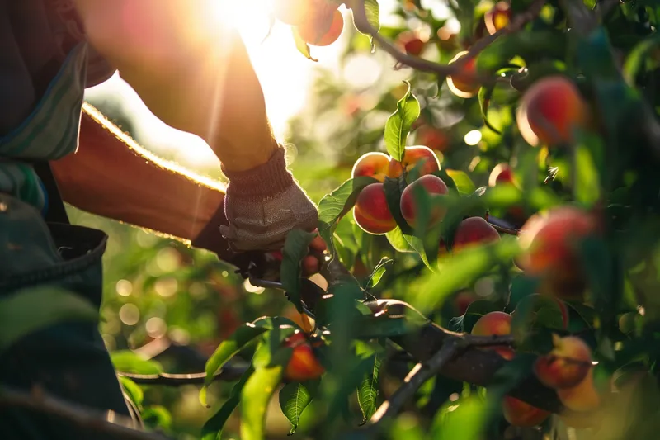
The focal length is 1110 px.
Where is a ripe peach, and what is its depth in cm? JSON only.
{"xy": [557, 249], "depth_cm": 87.7}
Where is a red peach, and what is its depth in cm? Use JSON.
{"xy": [551, 111], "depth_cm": 89.0}
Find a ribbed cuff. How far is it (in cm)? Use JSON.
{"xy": [261, 179], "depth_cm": 132.5}
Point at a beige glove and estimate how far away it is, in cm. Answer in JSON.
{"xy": [265, 206], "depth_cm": 132.7}
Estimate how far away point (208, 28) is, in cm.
117.9
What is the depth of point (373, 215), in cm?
125.5
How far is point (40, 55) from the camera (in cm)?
122.5
